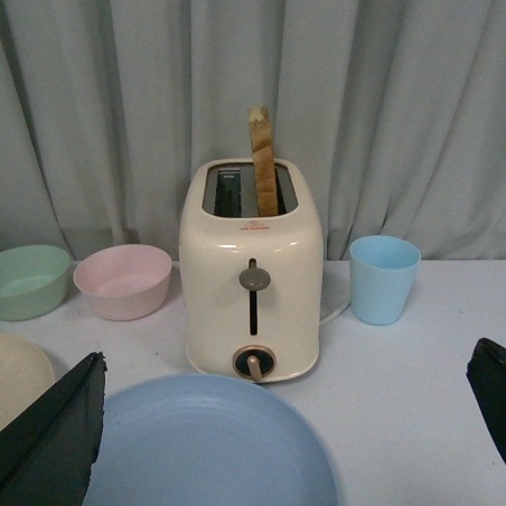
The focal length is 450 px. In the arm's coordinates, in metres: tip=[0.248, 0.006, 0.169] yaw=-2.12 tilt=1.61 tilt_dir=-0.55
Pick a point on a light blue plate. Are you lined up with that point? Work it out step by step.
Light blue plate: pixel (211, 447)
Going straight down, the gripper lands: below the picture
Gap right in the picture ≈ -0.034 m
Gap up in the picture ≈ 0.174 m
Picture right, in the arm's axes = (cos(yaw), sin(yaw)) = (cos(-2.12), sin(-2.12)) = (-0.522, -0.853)
Picture up, in the arm's axes = (-sin(yaw), cos(yaw)) = (0.853, -0.522)
Move = gap right × picture right + gap up × picture up = -0.034 × (-0.522, -0.853) + 0.174 × (0.853, -0.522) = (0.166, -0.062) m
Target = tip + move = (0.248, 0.006) + (0.166, -0.062) = (0.414, -0.056) m
Length of the move = √(0.166² + (-0.062)²) = 0.177 m
Lined up (within 0.02 m)? 0.177 ≥ 0.02, so no
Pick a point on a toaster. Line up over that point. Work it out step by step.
Toaster: pixel (253, 268)
Going straight down, the gripper lands: below the picture
Gap right in the picture ≈ 0.005 m
Gap up in the picture ≈ 0.224 m
Picture right, in the arm's axes = (cos(yaw), sin(yaw)) = (cos(-2.12), sin(-2.12)) = (-0.522, -0.853)
Picture up, in the arm's axes = (-sin(yaw), cos(yaw)) = (0.853, -0.522)
Move = gap right × picture right + gap up × picture up = 0.005 × (-0.522, -0.853) + 0.224 × (0.853, -0.522) = (0.188, -0.121) m
Target = tip + move = (0.248, 0.006) + (0.188, -0.121) = (0.436, -0.115) m
Length of the move = √(0.188² + (-0.121)²) = 0.224 m
Already lined up (within 0.02 m)? 0.224 ≥ 0.02, so no
